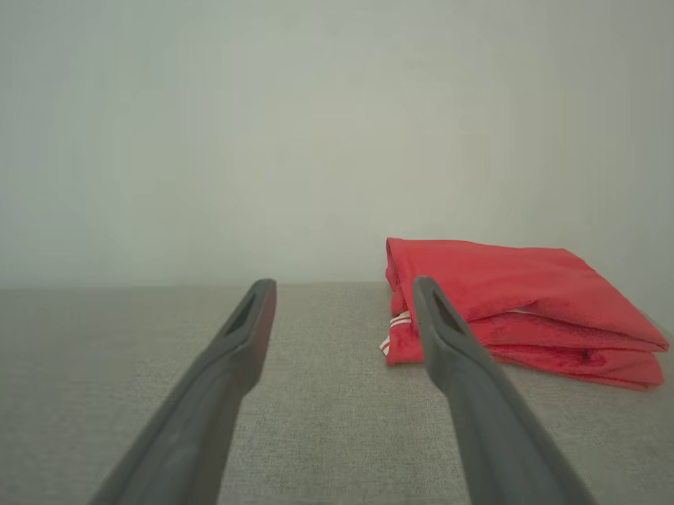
- State how much farther from the camera the surface at (x=78, y=76) is than the surface at (x=533, y=272). Report lengths in inches. Leave out the unit.
= 8.2
- In this picture, how far from the camera is the surface at (x=111, y=75) (inches)? Leave out the unit.
= 20.2
- How much distance separates the camera from the surface at (x=609, y=233) (inches)? Leave out the unit.
= 21.4
- What's the depth of the surface at (x=378, y=237) in this frame (inches)? Leave out the unit.
= 22.6
- I need to know if the surface at (x=153, y=274) is closer than 34 inches to the camera. Reply YES or NO.
= YES
- Please estimate how far the surface at (x=378, y=237) lies from the surface at (x=78, y=76). Report lengths in inches. Leave out the unit.
= 19.4
